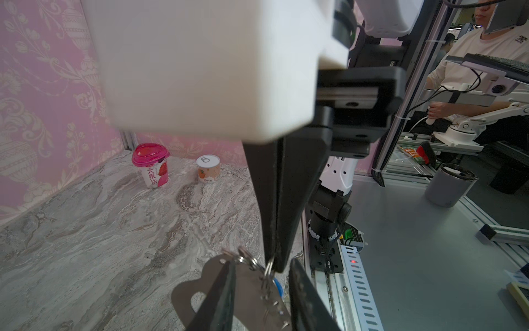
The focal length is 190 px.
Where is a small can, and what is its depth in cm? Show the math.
Position in the image: (208, 162)
Endpoints: (198, 170), (220, 167)
Size in the image = sqrt((220 - 198)**2 + (170 - 167)**2) = 22 px
Actual size ~ 6.8 cm
Distance from the camera = focal length * actual size / size in the image = 190 * 6.8 / 22 = 58.7 cm
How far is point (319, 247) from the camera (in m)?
0.438
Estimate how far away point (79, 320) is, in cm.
30.7
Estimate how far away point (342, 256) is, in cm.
43.3
